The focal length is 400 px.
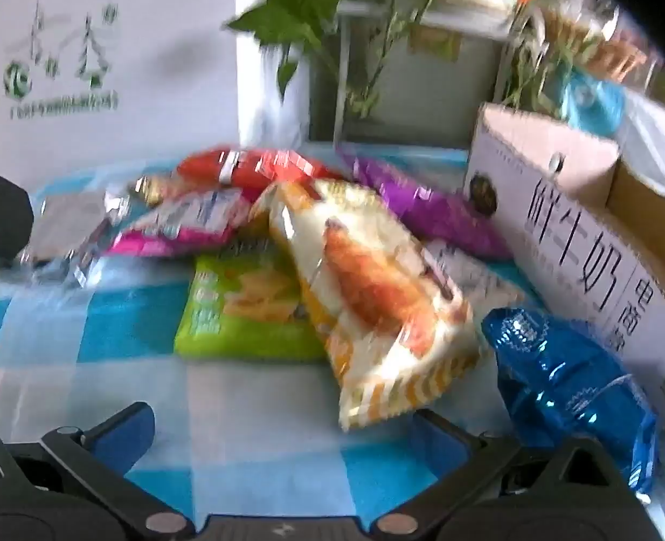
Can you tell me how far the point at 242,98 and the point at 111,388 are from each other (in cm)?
31.8

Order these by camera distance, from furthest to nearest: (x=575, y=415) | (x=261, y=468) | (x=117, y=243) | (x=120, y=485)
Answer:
(x=117, y=243) > (x=261, y=468) > (x=575, y=415) > (x=120, y=485)

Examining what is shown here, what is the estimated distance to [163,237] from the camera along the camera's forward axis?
0.653 feet

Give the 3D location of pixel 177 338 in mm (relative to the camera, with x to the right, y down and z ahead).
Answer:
(-65, 28, 158)

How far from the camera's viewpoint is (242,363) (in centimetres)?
16.8

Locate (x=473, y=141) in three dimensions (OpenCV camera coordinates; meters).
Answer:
(0.111, -0.100, 0.287)

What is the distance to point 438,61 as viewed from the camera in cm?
54.9

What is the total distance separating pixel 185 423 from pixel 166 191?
0.620 feet

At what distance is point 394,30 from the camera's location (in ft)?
1.047

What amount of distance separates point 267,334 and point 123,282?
0.097 m

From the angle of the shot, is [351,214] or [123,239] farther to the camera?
[123,239]

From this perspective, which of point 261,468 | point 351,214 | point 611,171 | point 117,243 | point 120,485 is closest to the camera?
point 120,485

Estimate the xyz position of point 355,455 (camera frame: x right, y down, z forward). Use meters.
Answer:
(0.010, 0.069, 0.140)

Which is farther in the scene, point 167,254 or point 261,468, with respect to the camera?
point 167,254

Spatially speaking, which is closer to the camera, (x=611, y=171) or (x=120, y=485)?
(x=120, y=485)

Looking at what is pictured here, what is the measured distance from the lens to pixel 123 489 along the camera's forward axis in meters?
0.056

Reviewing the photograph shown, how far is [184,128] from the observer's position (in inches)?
15.58

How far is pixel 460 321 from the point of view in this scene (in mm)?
152

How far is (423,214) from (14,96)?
561mm

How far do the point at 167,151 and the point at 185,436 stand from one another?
366 mm

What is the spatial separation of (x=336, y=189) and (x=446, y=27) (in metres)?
0.267

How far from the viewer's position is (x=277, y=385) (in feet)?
0.531

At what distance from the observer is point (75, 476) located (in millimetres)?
56
